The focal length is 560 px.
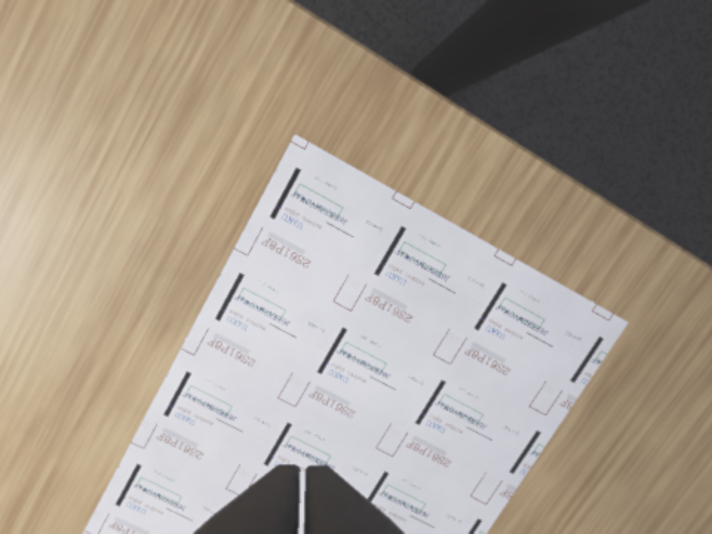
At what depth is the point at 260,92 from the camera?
285mm

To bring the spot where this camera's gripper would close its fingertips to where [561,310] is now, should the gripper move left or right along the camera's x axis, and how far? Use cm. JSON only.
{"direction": "right", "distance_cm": 12.4}

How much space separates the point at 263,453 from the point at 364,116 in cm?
19.6

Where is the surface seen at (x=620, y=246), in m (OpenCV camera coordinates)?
(0.142, -0.011, 0.316)

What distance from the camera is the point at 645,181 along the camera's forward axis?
127.2 centimetres

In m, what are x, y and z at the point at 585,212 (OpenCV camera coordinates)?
(0.122, -0.029, 0.310)

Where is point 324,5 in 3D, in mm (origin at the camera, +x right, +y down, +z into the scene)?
(-67, -534, 1148)

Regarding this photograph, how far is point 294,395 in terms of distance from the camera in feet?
1.037

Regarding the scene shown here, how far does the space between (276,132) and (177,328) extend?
119 millimetres

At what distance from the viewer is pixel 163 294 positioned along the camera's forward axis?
300 mm

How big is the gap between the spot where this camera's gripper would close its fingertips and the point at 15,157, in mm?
250

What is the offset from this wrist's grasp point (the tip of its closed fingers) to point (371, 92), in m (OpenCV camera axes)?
(0.020, -0.139, 0.165)

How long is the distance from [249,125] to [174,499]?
217 mm

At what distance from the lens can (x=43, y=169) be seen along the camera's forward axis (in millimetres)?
282

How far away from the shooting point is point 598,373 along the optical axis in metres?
0.328

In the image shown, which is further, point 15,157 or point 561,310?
point 561,310

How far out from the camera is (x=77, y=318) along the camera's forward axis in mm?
298

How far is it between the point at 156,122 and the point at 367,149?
11.0 centimetres

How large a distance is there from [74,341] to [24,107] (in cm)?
12.6

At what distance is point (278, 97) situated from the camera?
28.6cm

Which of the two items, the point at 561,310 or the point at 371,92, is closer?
the point at 371,92

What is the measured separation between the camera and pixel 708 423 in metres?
0.339

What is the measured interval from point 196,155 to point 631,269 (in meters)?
0.242
